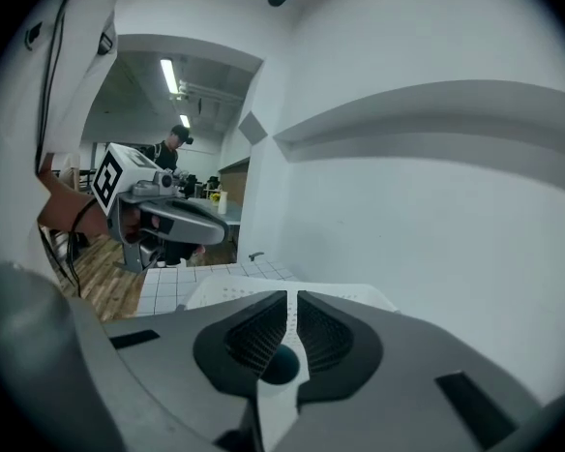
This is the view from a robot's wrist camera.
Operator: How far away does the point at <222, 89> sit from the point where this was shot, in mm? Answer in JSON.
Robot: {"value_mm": 2329}
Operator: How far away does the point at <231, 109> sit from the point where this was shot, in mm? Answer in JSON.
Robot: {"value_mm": 3317}
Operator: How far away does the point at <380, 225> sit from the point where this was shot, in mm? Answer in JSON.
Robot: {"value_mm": 453}
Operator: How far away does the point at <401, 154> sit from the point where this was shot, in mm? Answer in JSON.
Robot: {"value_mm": 363}
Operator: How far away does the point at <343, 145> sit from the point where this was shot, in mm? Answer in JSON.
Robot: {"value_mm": 578}
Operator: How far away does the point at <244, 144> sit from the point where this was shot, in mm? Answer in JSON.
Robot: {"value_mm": 1833}
